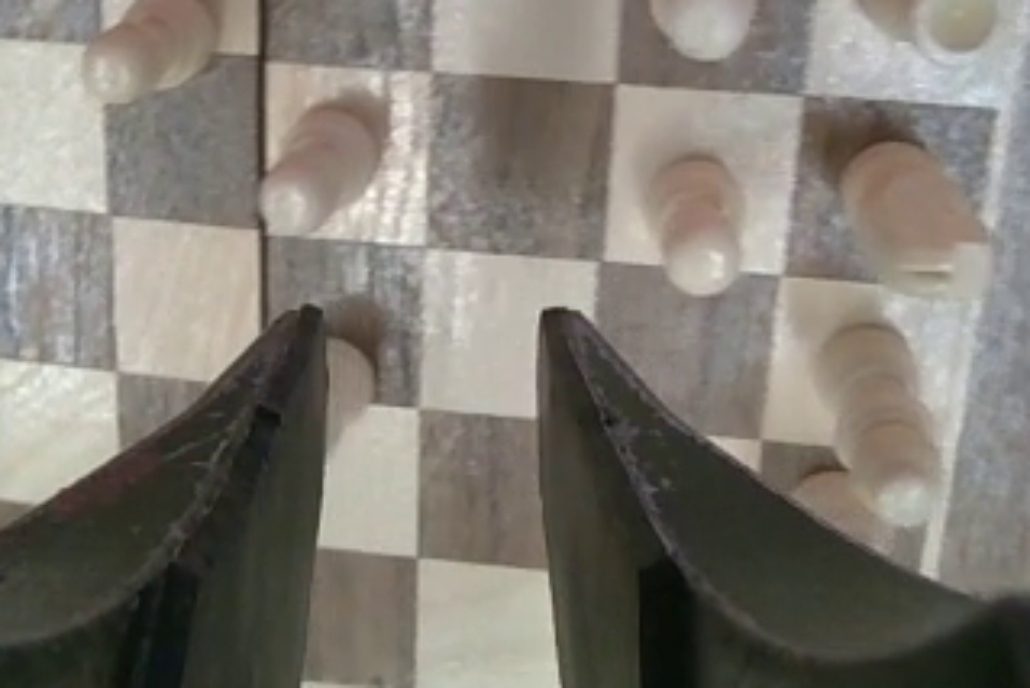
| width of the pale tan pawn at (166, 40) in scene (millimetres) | 13 |
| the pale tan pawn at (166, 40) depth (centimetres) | 19.8 |
